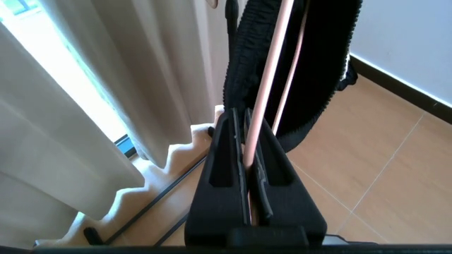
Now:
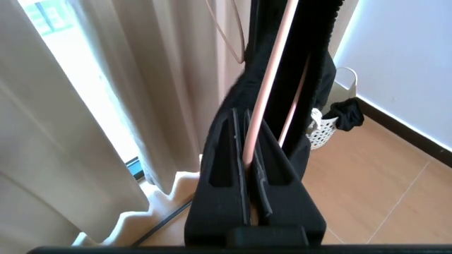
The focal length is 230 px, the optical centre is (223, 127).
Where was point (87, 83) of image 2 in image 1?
[55, 58]
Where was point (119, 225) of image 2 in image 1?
[117, 202]
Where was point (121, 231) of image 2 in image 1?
[120, 207]
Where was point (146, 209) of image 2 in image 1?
[142, 185]
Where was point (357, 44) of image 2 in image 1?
out of view
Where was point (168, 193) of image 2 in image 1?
[163, 167]
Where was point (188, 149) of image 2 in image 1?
[179, 123]
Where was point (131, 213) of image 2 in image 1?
[127, 190]
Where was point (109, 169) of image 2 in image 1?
[96, 149]
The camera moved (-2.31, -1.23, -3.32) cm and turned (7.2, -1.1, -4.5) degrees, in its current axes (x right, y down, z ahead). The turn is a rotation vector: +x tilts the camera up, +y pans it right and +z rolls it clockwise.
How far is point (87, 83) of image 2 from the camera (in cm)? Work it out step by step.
In image 1: (55, 58)
Lens distortion: small
With the camera's turn undone = (55, 58) rotated by (-7.2, 1.1, 4.5) degrees = (71, 77)
Parallax in x = 71 − 87 = -16 px
Pixels from centre = 71 − 223 = -152 px
Depth = (focal length × move right − pixels from centre × move ahead) / parallax = (230 × (-2.31) − (-152) × (-3.32)) / (-16) = (-531.3 − 504.64) / (-16) = -1035.94 / (-16) = 64.7 cm
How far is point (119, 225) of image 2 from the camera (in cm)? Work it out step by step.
In image 1: (117, 202)
Lens distortion: small
With the camera's turn undone = (117, 202) rotated by (-7.2, 1.1, 4.5) degrees = (110, 226)
Parallax in x = 110 − 119 = -9 px, too small to triangulate
Estimated depth ≈ 110.6 cm
